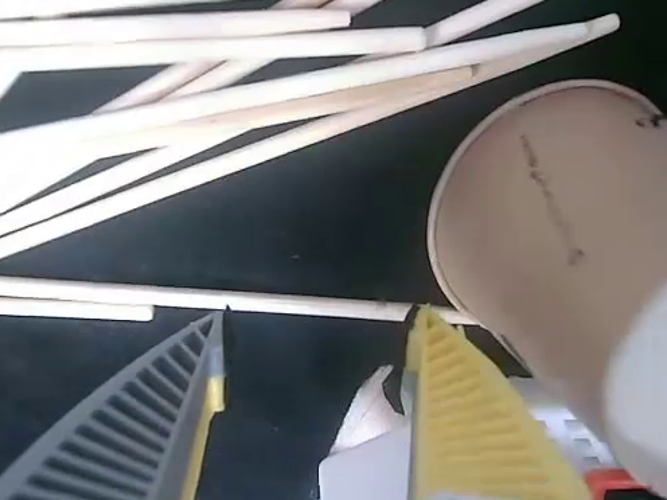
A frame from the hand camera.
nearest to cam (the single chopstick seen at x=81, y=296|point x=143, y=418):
point x=143, y=418
